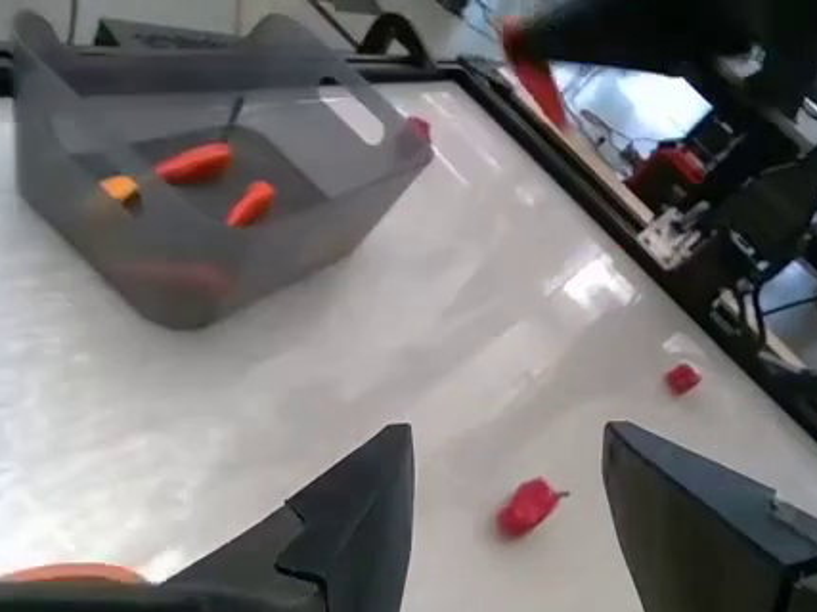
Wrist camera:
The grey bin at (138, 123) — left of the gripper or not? yes
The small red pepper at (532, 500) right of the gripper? yes
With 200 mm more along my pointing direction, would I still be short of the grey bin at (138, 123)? yes
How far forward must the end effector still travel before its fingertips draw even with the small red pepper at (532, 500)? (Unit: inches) 7.6 in
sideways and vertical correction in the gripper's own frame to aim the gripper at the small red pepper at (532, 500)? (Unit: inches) right by 1.4 in / down by 5.3 in
